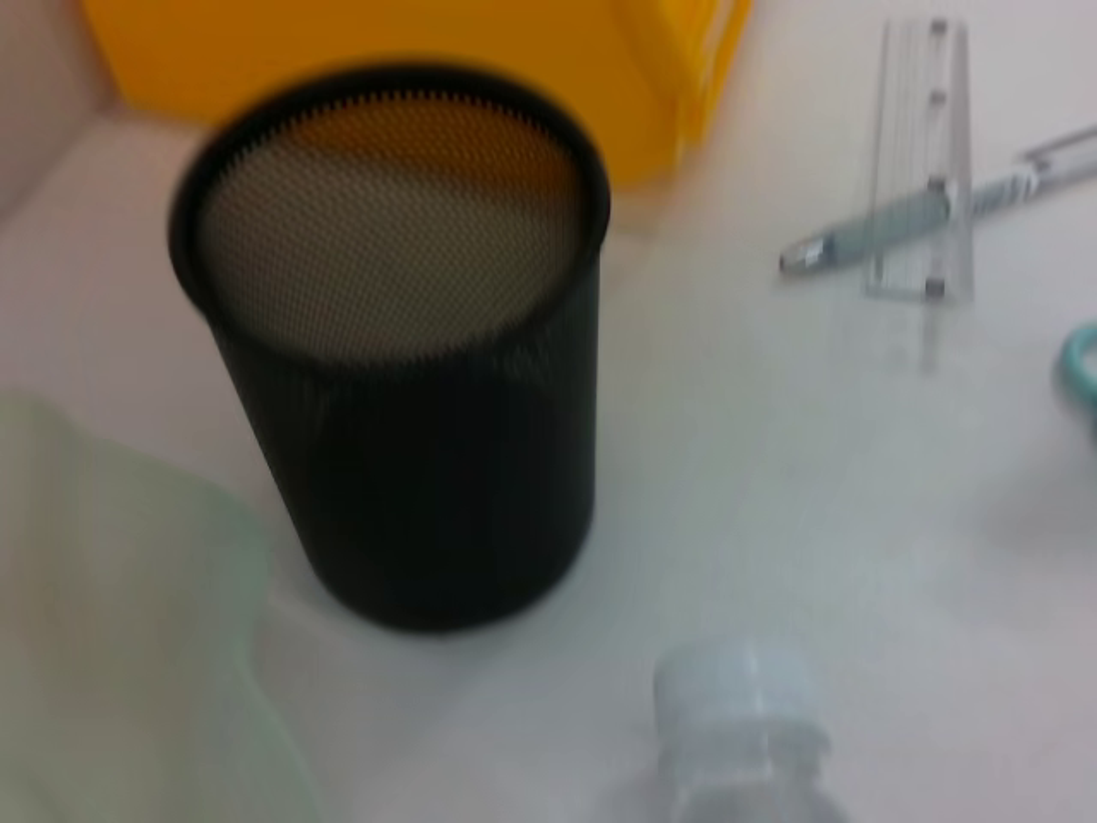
If you measured from the camera, would the silver pen or the trash can at (386, 239) be closer? The trash can
How long is the trash can at (386, 239) please in m? 0.126 m
will need to grip the trash can at (386, 239), how wide is it
In m, please. 0.073 m
